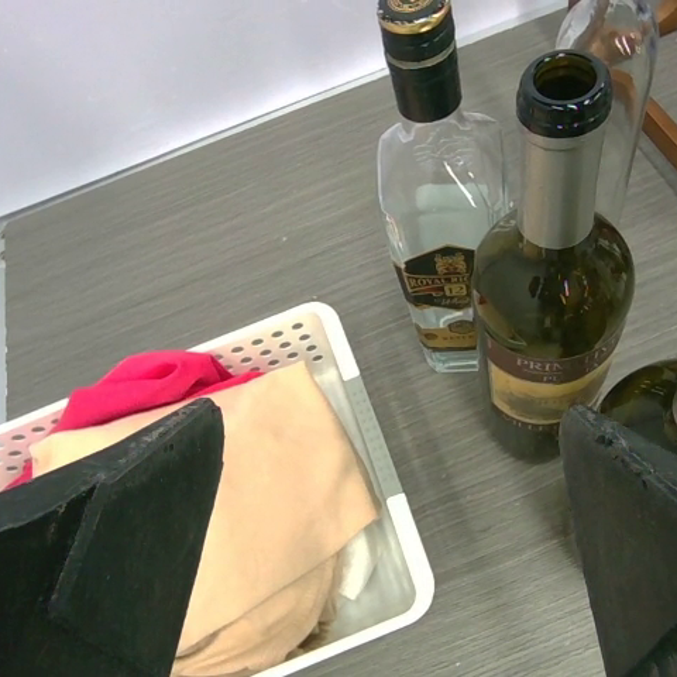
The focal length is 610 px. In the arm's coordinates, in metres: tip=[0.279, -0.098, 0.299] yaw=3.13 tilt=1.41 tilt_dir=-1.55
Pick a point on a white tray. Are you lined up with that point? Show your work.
White tray: at (394, 494)
Where the gripper would land, going straight down: (469, 590)
Gap right in the picture ~ -0.033 m
Gap up in the picture ~ 0.040 m
Picture right, in the arm's axes = (cos(yaw), sin(yaw)) = (cos(3.13), sin(3.13)) = (-1.000, 0.012)
Picture up, in the arm's axes = (-sin(yaw), cos(yaw)) = (-0.012, -1.000)
Move = gap right * picture right + gap up * picture up = -0.033 * (-1.000, 0.012) + 0.040 * (-0.012, -1.000) = (0.033, -0.040) m
Goal = tip + move = (0.279, -0.098) + (0.033, -0.040) = (0.312, -0.138) m
Distance to move = sqrt(0.033**2 + (-0.040)**2) = 0.052 m
Lined up (within 0.02 m)? 0.052 >= 0.02, so no
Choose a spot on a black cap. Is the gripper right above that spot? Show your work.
Black cap: at (426, 85)
Where the gripper would land, going straight down: (469, 590)
Gap right in the picture ~ 0.010 m (as if seen from straight overhead; perspective puts the point's pixel left of the landing spot)
Gap up in the picture ~ 0.157 m
Picture right, in the arm's axes = (cos(yaw), sin(yaw)) = (cos(3.13), sin(3.13)) = (-1.000, 0.012)
Picture up, in the arm's axes = (-sin(yaw), cos(yaw)) = (-0.012, -1.000)
Move = gap right * picture right + gap up * picture up = 0.010 * (-1.000, 0.012) + 0.157 * (-0.012, -1.000) = (-0.012, -0.157) m
Goal = tip + move = (0.279, -0.098) + (-0.012, -0.157) = (0.267, -0.255) m
Distance to move = sqrt((-0.012)**2 + (-0.157)**2) = 0.157 m
Lined up (within 0.02 m)? 0.157 >= 0.02, so no
